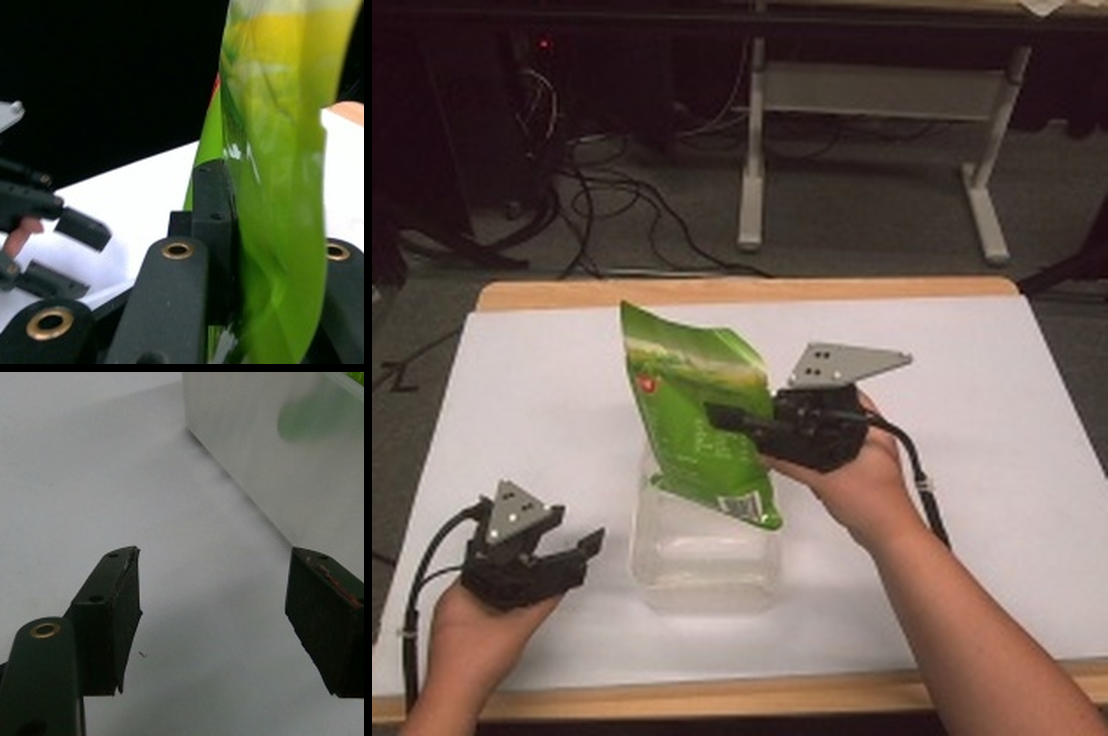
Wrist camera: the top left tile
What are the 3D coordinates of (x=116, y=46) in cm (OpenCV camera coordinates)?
(-15.5, -32.3, 91.0)

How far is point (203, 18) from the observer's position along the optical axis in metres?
0.993

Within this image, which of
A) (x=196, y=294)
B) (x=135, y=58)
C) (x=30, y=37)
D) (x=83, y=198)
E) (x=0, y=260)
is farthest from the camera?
(x=135, y=58)

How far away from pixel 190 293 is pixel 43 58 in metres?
0.875

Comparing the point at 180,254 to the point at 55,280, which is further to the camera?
the point at 55,280

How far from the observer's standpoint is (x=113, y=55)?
917mm

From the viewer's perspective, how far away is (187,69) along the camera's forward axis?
104.0 cm

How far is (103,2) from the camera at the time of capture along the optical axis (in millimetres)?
849

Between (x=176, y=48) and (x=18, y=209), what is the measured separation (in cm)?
81.7

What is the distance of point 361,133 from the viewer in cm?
45.9

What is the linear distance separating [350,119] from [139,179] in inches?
11.80

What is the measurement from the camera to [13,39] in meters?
0.782

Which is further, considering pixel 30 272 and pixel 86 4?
pixel 86 4

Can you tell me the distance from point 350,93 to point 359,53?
0.153 meters

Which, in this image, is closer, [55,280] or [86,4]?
[55,280]

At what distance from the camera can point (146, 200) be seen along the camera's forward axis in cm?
40.5

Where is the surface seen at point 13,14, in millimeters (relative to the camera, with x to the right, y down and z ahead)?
(-332, -330, 761)

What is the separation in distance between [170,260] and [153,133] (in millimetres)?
1018

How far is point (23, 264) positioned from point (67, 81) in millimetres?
627

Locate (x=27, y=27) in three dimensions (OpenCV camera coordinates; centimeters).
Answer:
(-31.5, -31.6, 78.6)

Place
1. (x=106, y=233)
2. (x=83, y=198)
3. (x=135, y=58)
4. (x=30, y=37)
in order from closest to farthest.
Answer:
(x=106, y=233), (x=83, y=198), (x=30, y=37), (x=135, y=58)

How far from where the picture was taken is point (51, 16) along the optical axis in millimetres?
803

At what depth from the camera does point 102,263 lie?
34.0cm
